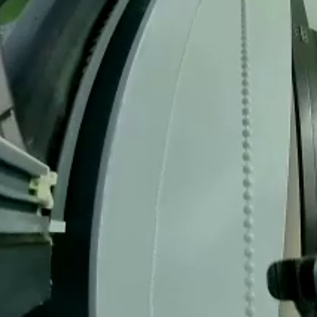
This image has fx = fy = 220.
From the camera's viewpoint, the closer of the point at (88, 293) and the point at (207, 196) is the point at (88, 293).
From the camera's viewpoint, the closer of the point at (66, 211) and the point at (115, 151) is the point at (66, 211).
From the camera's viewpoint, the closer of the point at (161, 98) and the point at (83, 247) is the point at (83, 247).
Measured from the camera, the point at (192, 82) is 13 inches away.
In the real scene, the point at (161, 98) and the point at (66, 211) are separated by 7 inches, point to point.
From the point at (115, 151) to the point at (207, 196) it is 5 inches.
